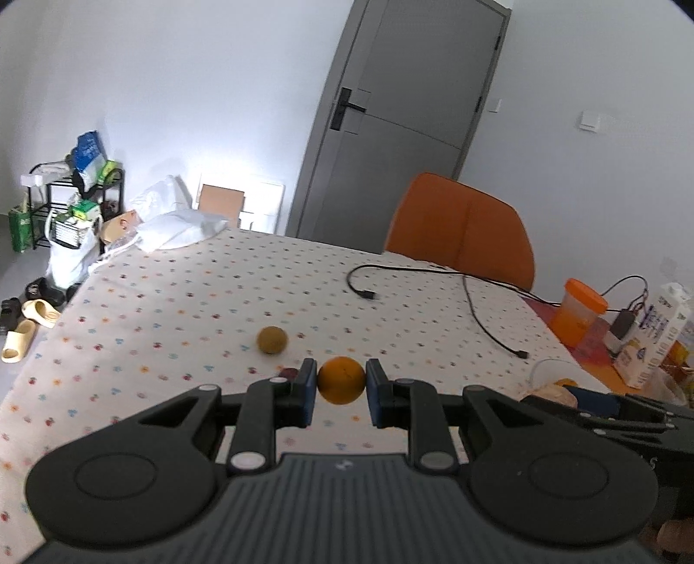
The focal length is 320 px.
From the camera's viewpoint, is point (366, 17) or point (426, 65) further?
point (426, 65)

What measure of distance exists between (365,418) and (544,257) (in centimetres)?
119.0

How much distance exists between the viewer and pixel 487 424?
0.237 ft

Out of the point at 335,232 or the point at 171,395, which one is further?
the point at 335,232

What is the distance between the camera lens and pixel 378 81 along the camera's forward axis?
1432 mm

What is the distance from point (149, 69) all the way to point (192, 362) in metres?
1.763

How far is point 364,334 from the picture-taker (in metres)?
0.364

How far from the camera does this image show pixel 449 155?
1702mm

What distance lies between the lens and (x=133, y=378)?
0.213m

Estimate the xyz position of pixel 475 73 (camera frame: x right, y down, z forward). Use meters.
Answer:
(0.761, -1.252, 1.450)

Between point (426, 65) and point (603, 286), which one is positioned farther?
point (426, 65)

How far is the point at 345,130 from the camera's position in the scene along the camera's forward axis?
5.091 feet

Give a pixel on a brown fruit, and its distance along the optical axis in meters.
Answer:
(272,339), 0.286 meters

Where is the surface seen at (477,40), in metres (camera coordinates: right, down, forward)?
(0.773, -1.441, 1.333)

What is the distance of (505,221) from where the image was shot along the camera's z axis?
84.6 cm

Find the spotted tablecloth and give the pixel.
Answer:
[174, 304]

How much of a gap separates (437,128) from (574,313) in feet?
4.838

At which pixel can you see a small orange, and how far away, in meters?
(342, 381), 0.131 meters

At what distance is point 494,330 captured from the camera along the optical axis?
1.532ft

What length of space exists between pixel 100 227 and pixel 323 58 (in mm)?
1403
